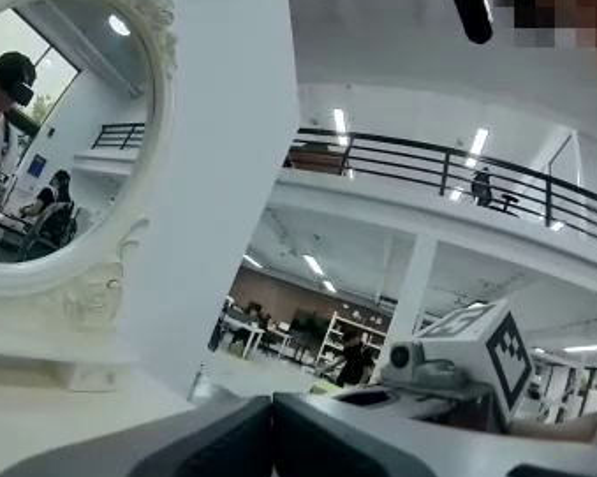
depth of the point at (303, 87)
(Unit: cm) 494 centimetres.
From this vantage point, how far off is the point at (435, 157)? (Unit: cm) 331 centimetres.
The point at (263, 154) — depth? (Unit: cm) 112 centimetres.
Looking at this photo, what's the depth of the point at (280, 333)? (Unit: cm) 614 centimetres.
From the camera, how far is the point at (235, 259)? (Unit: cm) 113 centimetres.
